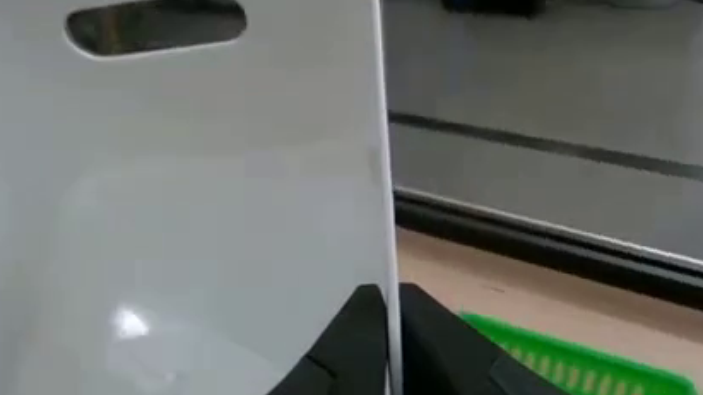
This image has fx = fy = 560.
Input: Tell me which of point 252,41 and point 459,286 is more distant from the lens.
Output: I'd go with point 459,286.
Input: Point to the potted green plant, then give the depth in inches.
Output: I can't answer that: there isn't a potted green plant in the photo.
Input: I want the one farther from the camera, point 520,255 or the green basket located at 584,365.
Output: I think point 520,255.
